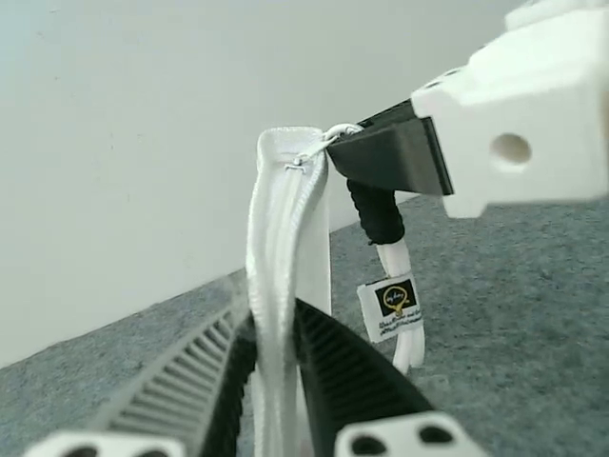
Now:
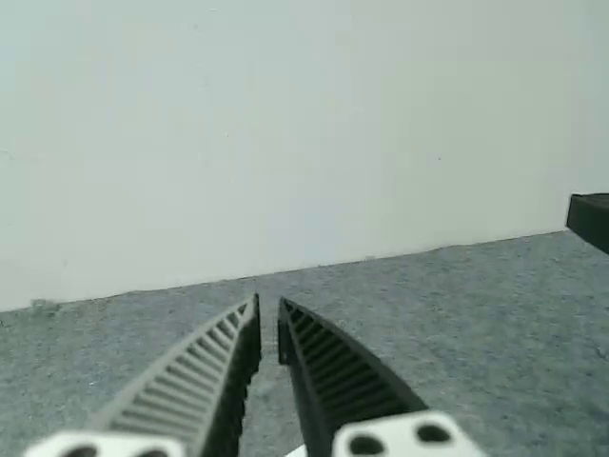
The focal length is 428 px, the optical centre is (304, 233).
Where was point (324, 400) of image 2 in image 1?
on the gripper
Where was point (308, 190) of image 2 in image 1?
[222, 186]
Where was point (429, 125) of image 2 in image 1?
[329, 89]
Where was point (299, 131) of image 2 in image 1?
[193, 125]
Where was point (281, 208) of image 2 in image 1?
[197, 213]
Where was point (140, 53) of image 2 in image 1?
out of view
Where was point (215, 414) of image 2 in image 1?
on the gripper
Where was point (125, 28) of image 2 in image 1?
out of view
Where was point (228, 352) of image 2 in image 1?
on the gripper
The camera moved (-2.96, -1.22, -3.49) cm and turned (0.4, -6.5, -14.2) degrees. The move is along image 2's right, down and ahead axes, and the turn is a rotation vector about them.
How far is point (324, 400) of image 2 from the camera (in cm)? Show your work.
In image 1: it moves with the camera, so can't triangulate
Depth by eye: about 8.8 cm
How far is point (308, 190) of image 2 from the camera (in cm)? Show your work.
In image 1: (222, 186)
Lens distortion: small
Corrected for the turn = (222, 186) rotated by (-0.4, 6.5, 14.2) degrees = (284, 177)
Parallax in x = 284 - 308 = -24 px
Pixels from centre = 284 - 304 = -20 px
Depth = (focal length * move right - pixels from centre * move ahead) / parallax = (428 * (-2.96) - (-20) * (-3.49)) / (-24) = (-1266.88 - 69.8) / (-24) = -1336.68 / (-24) = 55.7 cm
